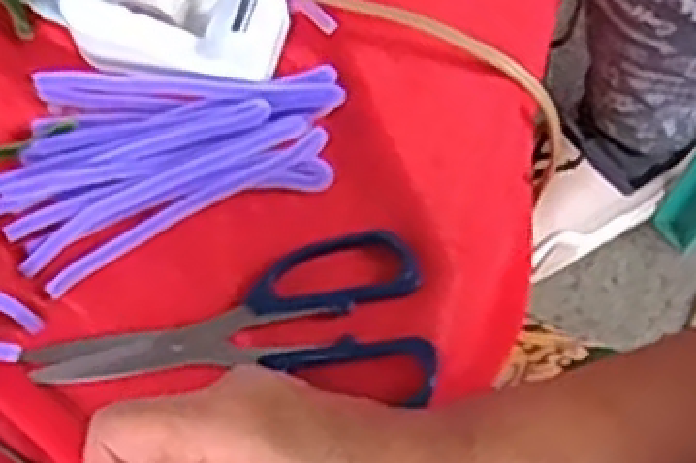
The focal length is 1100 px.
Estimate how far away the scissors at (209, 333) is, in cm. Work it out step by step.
Edges: (24, 351), (436, 372)
Physical size parallel to the image plane: about 17.4 cm
Apparent size = sqrt((436 - 24)^2 + (372 - 351)^2) = 413 px
Distance from the camera = focal length * physical size / apparent size = 1100 * 17.4 / 413 = 46.3 cm
